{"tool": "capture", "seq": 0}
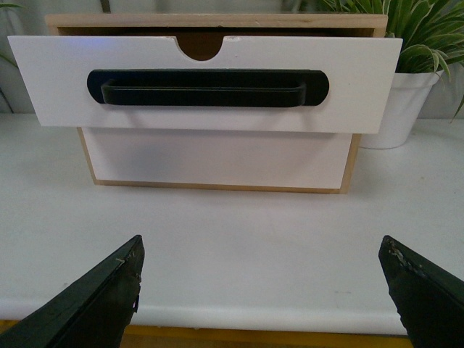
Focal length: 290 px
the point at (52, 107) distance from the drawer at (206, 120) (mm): 147
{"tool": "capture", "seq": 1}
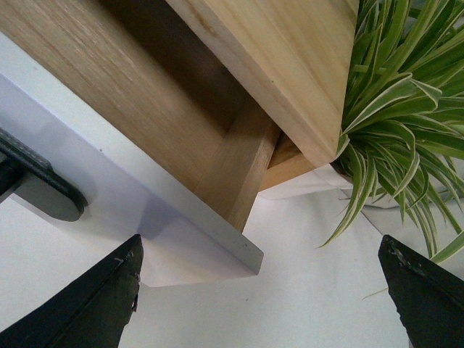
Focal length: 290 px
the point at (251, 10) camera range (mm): 124
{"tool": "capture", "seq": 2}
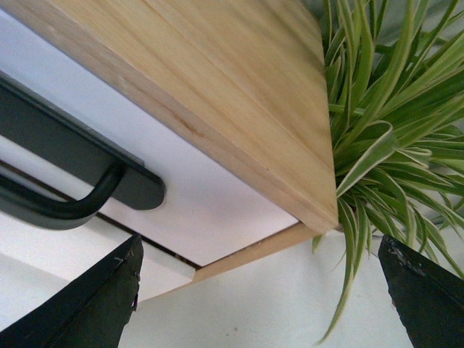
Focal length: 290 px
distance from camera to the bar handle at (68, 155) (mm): 113
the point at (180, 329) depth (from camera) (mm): 277
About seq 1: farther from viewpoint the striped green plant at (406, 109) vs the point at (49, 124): striped green plant at (406, 109)
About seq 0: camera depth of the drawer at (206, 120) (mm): 269
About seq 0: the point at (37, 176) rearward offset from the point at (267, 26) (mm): 147
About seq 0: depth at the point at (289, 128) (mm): 266
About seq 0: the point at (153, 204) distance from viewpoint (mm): 369
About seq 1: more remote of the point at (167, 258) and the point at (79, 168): point at (167, 258)
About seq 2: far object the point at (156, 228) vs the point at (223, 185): point at (156, 228)
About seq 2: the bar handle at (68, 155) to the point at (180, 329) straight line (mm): 227
